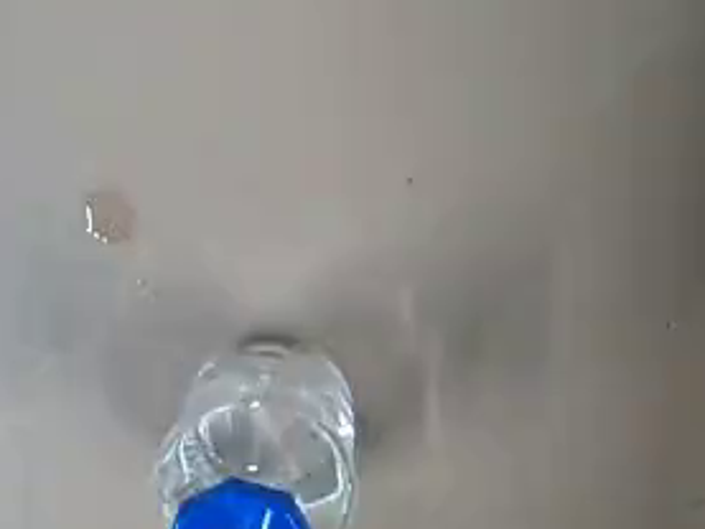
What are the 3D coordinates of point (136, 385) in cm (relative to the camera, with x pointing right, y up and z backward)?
(-7.2, -4.0, -32.2)

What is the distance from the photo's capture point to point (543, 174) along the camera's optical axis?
312mm

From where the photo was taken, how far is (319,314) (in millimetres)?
319

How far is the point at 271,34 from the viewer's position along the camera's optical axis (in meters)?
0.304

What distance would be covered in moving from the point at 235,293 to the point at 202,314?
1.3 cm

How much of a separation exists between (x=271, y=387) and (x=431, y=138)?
93mm

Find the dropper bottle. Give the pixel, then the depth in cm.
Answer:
(263, 433), 26.0 cm

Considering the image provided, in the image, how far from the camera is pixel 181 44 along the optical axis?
304mm

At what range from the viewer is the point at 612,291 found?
12.51 inches

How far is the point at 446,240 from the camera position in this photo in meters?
0.315

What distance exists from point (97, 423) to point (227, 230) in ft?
0.261

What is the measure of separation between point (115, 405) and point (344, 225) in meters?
0.097

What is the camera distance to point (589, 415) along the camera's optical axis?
0.325m

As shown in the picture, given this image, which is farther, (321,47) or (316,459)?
(321,47)

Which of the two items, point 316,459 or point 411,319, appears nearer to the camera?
point 316,459

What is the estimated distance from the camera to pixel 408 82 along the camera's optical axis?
1.006 ft

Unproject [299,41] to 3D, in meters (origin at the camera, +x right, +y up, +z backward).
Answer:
(-0.017, 0.067, -0.304)

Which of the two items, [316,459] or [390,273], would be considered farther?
[390,273]
